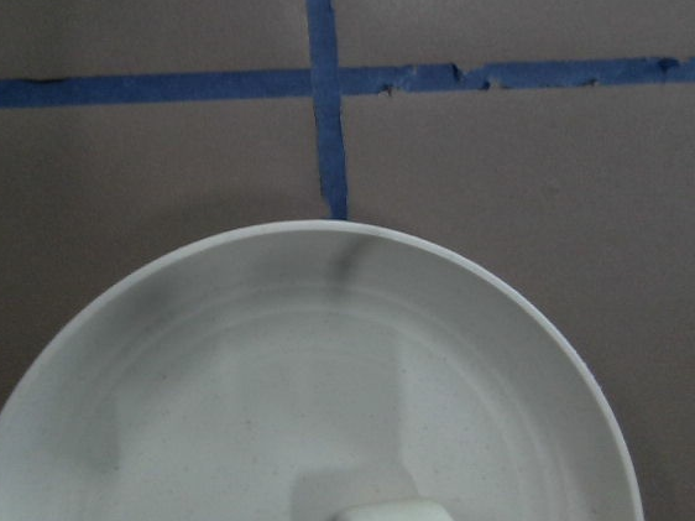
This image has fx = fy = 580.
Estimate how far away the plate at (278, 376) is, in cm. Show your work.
Real span ≈ 17.0 cm
Edges: (25, 376), (591, 376)
Span in pixels = 591 - 25 = 566 px
Distance = focal length · real span / span in pixels = 580 · 17.0 / 566 = 17.4 cm
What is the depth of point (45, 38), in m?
0.196
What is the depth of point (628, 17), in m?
0.215
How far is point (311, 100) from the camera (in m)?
0.202
